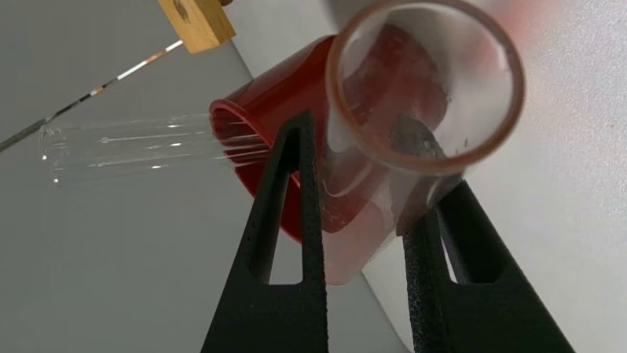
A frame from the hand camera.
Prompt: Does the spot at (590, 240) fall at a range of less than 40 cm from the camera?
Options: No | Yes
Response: Yes

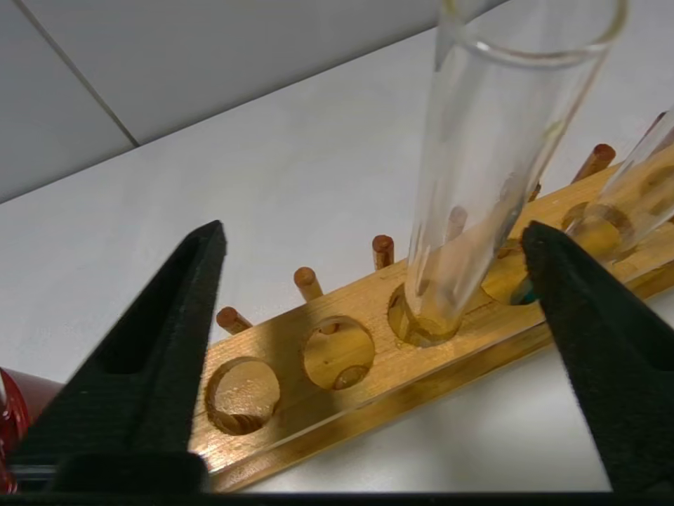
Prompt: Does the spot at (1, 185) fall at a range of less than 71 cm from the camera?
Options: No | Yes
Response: Yes

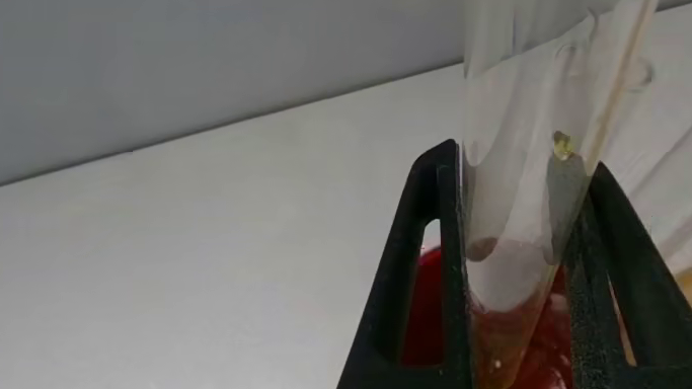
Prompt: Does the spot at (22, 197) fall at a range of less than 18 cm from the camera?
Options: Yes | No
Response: No

